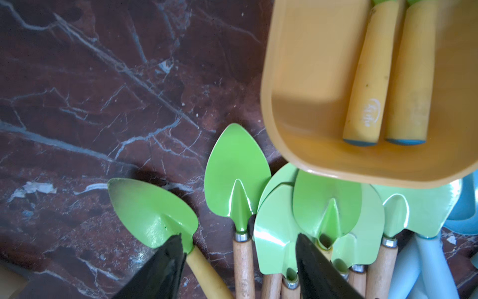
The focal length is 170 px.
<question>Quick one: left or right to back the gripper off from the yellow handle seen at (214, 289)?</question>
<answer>right</answer>
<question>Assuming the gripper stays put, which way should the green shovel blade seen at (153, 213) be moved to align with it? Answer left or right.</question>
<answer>right</answer>
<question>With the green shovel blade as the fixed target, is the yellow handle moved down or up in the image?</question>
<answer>up</answer>
